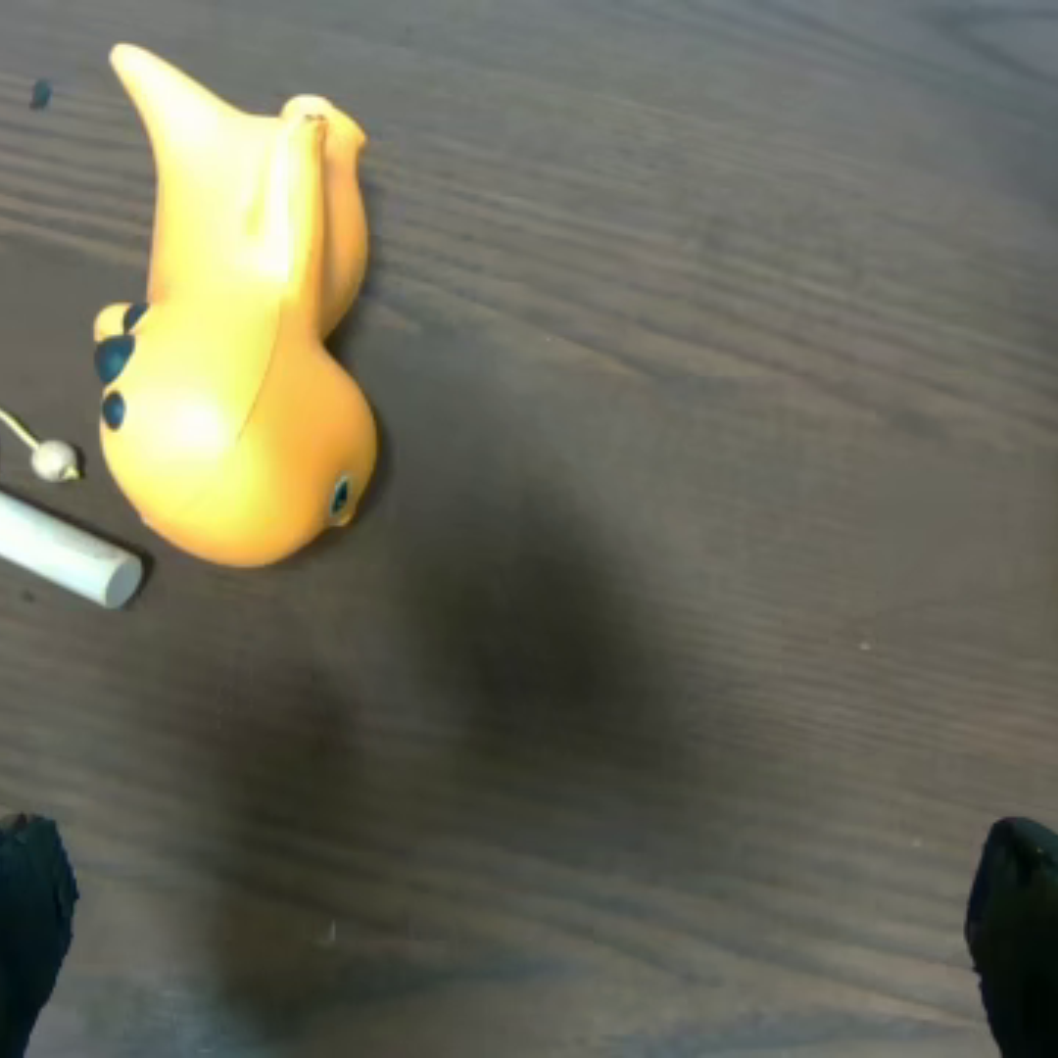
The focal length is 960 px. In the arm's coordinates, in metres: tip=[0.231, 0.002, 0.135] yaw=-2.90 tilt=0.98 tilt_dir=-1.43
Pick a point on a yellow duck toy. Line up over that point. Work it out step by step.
Yellow duck toy: pixel (236, 409)
Spot straight below the gripper: (404, 980)
Error right in the picture ≈ -0.049 m
Error up in the picture ≈ 0.112 m
Picture right, in the arm's axes = (cos(yaw), sin(yaw)) = (cos(-2.90), sin(-2.90)) = (-0.971, -0.239)
Picture up, in the arm's axes = (-sin(yaw), cos(yaw)) = (0.239, -0.971)
Move = error right × picture right + error up × picture up = -0.049 × (-0.971, -0.239) + 0.112 × (0.239, -0.971) = (0.074, -0.097) m
Target = tip + move = (0.231, 0.002) + (0.074, -0.097) = (0.305, -0.095) m
Length of the move = √(0.074² + (-0.097)²) = 0.122 m
Lined up before moving (within 0.02 m)? 0.122 ≥ 0.02, so no
